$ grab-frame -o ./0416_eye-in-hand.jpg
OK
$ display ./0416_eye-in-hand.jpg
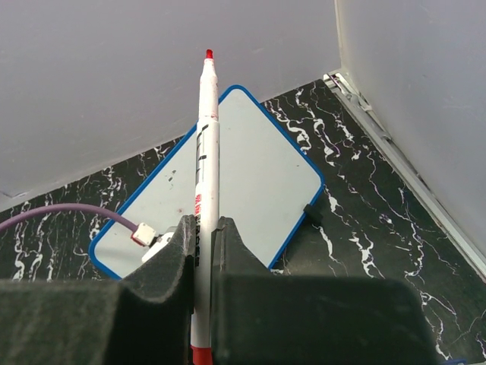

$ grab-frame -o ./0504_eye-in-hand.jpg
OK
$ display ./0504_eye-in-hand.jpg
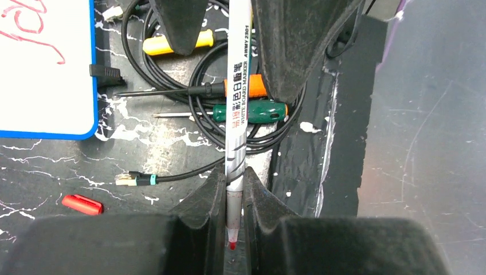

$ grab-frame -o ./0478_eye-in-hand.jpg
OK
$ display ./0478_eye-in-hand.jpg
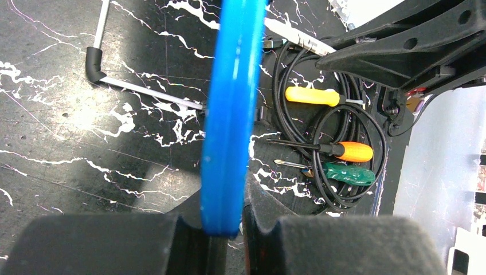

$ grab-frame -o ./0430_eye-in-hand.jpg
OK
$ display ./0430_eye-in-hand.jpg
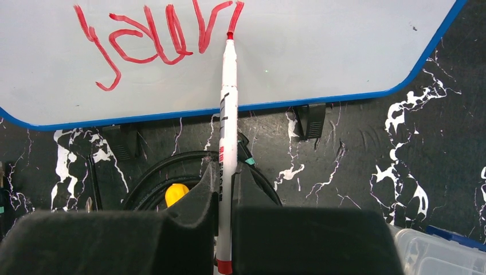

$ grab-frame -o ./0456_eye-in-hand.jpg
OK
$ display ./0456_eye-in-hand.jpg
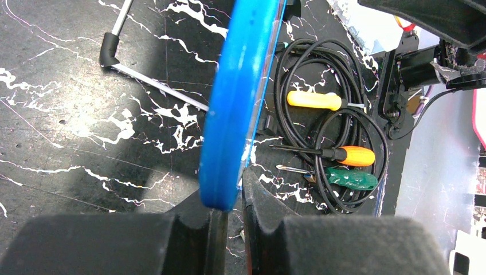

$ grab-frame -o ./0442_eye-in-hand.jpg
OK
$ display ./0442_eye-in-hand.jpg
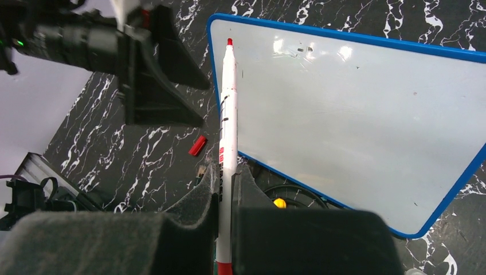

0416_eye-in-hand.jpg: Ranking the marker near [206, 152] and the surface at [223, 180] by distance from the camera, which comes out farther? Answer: Farther: the surface at [223, 180]
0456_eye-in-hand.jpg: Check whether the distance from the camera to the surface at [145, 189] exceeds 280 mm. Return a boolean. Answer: False
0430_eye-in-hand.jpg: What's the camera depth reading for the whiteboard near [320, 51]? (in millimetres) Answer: It's about 153 mm away.
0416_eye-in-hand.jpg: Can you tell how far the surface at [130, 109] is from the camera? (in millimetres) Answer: The camera is 664 mm from the surface at [130, 109].
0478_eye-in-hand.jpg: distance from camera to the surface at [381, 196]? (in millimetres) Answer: 405 mm or so.
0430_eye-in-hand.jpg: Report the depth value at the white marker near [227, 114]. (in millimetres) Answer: Close to 136 mm.
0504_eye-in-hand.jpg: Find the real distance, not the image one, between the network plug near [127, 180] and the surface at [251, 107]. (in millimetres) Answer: 163 mm or so.
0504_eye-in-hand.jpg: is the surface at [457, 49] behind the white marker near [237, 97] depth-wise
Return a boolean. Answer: True
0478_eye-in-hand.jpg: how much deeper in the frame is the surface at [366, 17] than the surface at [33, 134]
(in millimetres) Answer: The gap is 177 mm.
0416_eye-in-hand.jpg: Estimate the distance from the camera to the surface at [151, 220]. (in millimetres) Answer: Its depth is about 389 mm.
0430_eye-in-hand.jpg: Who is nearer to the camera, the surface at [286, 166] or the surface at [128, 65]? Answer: The surface at [128, 65], I think.
